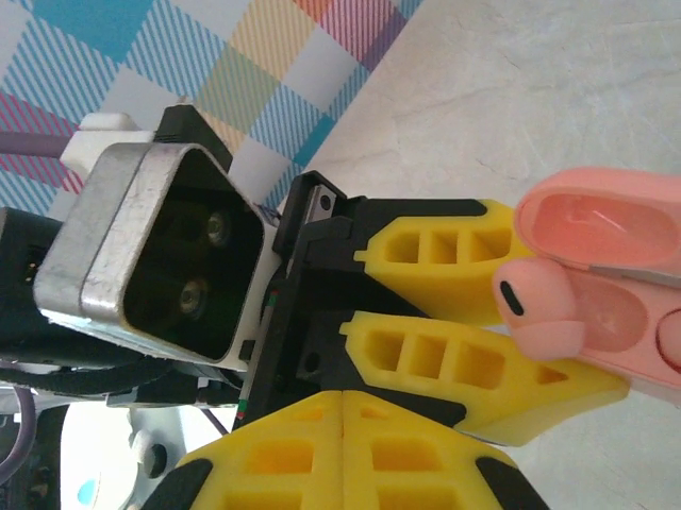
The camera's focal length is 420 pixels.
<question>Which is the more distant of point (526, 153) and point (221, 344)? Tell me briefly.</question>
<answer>I'd go with point (526, 153).</answer>
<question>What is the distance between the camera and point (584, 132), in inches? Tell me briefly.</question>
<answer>Depth: 13.7 in.</answer>
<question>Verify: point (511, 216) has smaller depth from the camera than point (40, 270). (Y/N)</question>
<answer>N</answer>
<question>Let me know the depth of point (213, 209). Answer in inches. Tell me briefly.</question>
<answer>It's about 3.7 in away.</answer>
